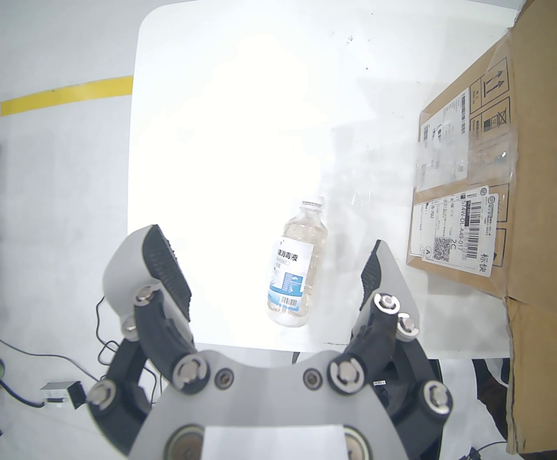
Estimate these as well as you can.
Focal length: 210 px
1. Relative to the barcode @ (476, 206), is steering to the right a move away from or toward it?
toward
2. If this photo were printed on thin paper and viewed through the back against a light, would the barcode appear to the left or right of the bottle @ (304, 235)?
left
